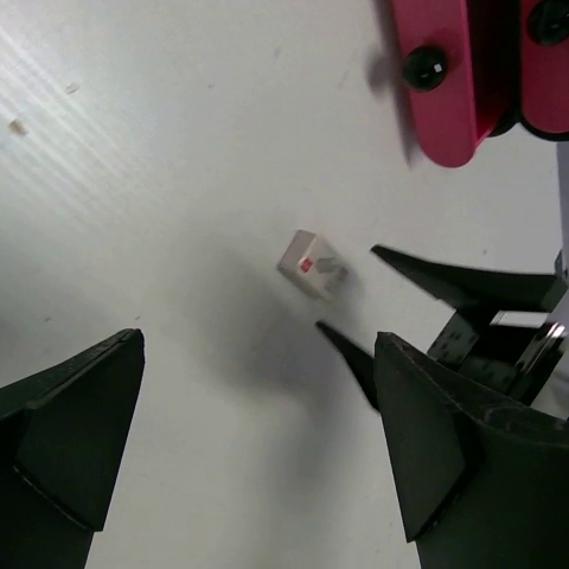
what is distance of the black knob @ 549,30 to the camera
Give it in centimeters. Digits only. 30
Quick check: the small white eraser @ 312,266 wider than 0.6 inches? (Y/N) Y
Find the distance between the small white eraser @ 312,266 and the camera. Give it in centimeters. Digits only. 32
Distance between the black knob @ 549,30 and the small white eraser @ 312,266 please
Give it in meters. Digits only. 0.22
